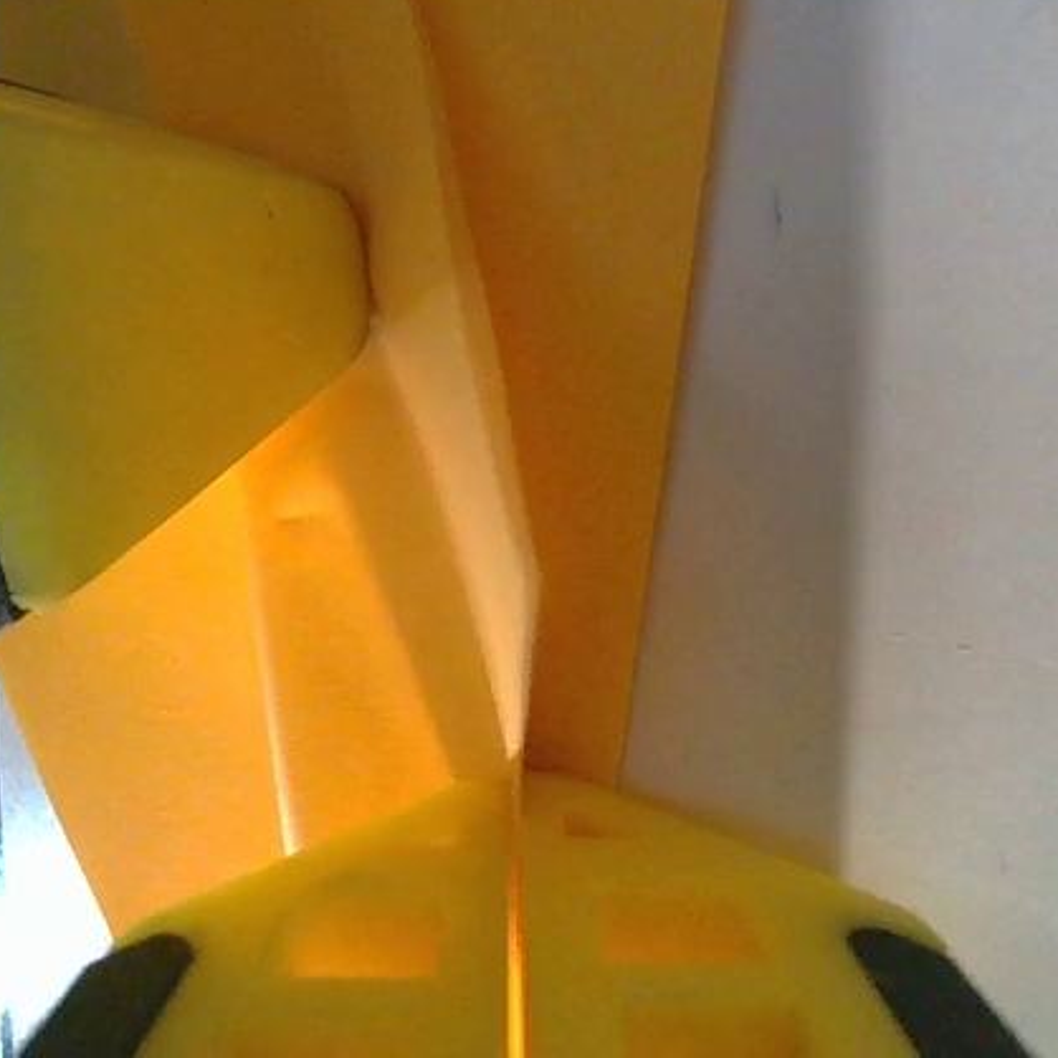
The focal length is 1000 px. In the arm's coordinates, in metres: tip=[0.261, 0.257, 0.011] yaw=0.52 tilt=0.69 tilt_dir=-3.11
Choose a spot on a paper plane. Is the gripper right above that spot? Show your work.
Paper plane: at (568, 148)
Going straight down, the gripper lands at: (524, 821)
Offset right in the picture ≈ 0.008 m
Offset up in the picture ≈ 0.060 m
Picture right, in the arm's axes = (cos(yaw), sin(yaw)) = (cos(0.52), sin(0.52)) = (0.868, 0.497)
Picture up, in the arm's axes = (-sin(yaw), cos(yaw)) = (-0.497, 0.868)
Move = offset right × picture right + offset up × picture up = 0.008 × (0.868, 0.497) + 0.060 × (-0.497, 0.868) = (-0.023, 0.056) m
New position = tip + move = (0.261, 0.257) + (-0.023, 0.056) = (0.238, 0.313) m
Length of the move = √((-0.023)² + 0.056²) = 0.061 m
Lined up (within 0.02 m)? 0.061 ≥ 0.02, so no
